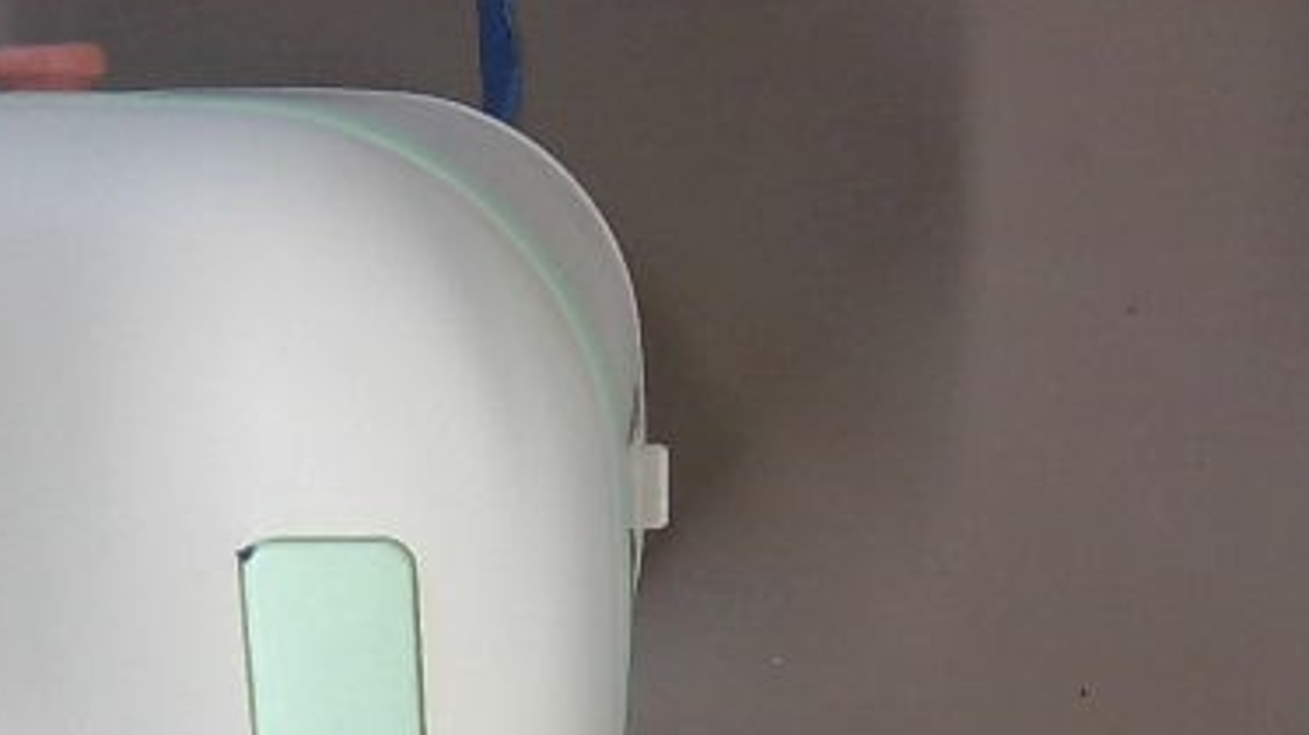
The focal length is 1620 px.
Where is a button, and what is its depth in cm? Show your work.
Location: (330, 603)
Edge pixels: (250, 683), (417, 674)
Span in pixels = sqrt((417 - 250)**2 + (683 - 674)**2) = 167 px
Real span ~ 2.5 cm
Depth = focal length * real span / span in pixels = 1620 * 2.5 / 167 = 24.3 cm
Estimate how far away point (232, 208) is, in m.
0.23
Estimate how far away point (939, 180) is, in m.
0.39
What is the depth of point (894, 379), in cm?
40.7
